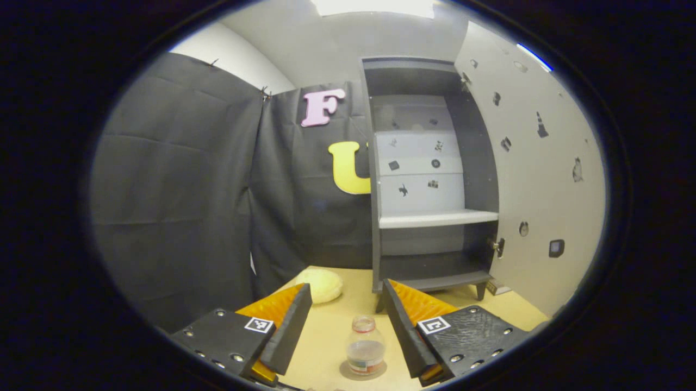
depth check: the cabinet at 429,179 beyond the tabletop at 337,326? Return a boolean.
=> true
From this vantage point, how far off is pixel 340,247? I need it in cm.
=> 88.0 cm
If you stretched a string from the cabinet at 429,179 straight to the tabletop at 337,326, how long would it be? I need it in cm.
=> 71.2 cm
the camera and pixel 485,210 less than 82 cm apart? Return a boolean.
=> true
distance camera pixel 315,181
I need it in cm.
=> 91.9 cm
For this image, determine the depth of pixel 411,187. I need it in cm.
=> 69.0 cm
